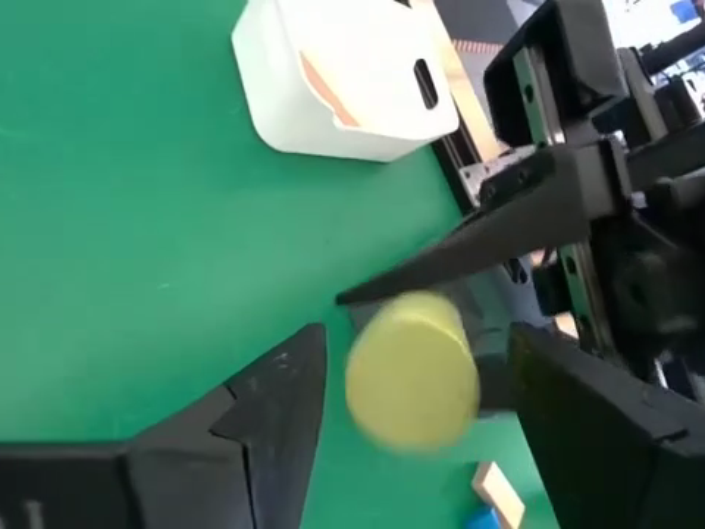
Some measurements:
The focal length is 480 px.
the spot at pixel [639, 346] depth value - 0.146 metres
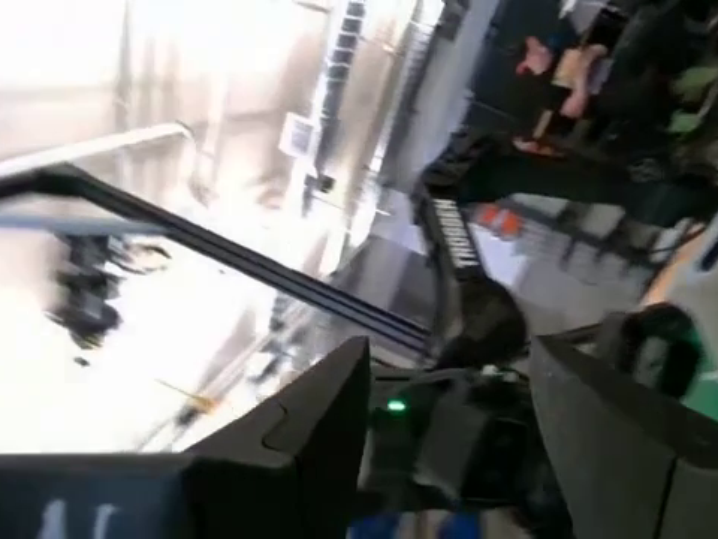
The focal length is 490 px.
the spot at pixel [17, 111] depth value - 2.338 metres
